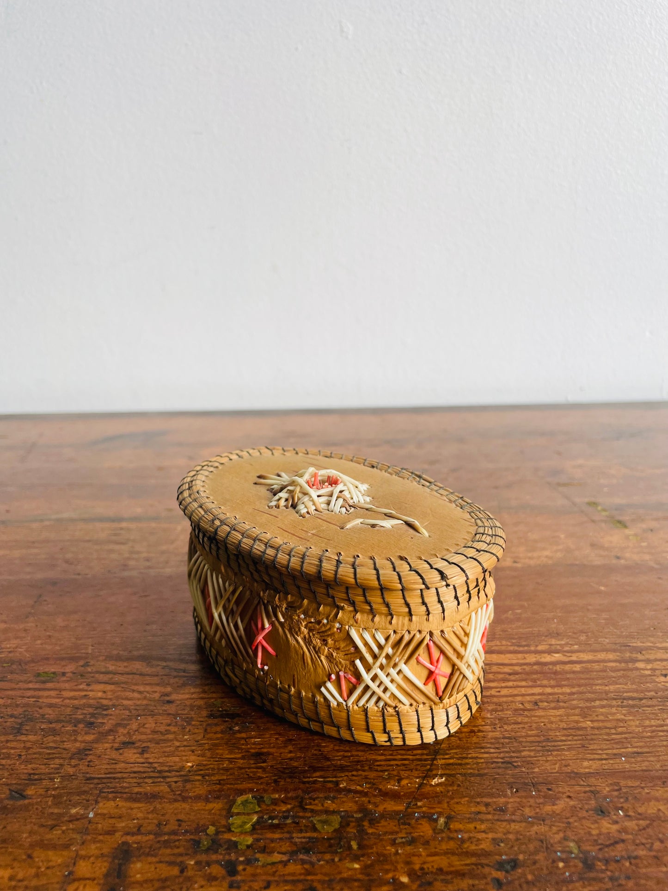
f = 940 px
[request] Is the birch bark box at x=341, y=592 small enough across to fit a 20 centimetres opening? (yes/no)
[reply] yes
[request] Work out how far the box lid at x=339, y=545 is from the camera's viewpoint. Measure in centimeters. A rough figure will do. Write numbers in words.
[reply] twenty-eight centimetres
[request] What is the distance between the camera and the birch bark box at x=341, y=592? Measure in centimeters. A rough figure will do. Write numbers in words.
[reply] twenty-seven centimetres
